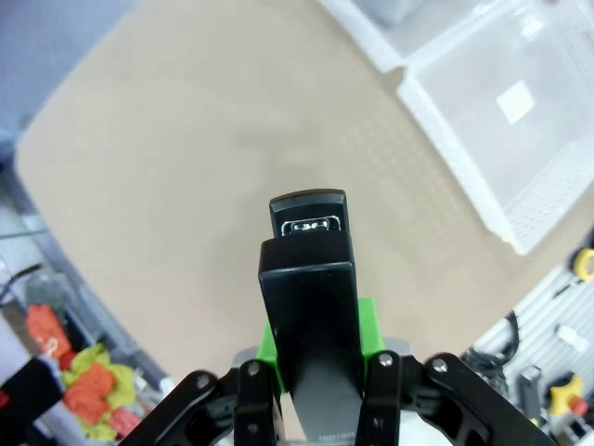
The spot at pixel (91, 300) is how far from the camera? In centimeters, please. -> 133.7cm or so.
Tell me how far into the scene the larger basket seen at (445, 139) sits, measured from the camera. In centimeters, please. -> That's 28.6cm.
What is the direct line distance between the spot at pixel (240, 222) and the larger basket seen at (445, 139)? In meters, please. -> They're about 0.223m apart.
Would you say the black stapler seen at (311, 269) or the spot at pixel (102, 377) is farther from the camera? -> The more distant is the spot at pixel (102, 377).
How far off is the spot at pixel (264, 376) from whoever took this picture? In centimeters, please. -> Maybe 9.9cm.
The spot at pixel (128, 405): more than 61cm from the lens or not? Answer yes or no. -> Yes.
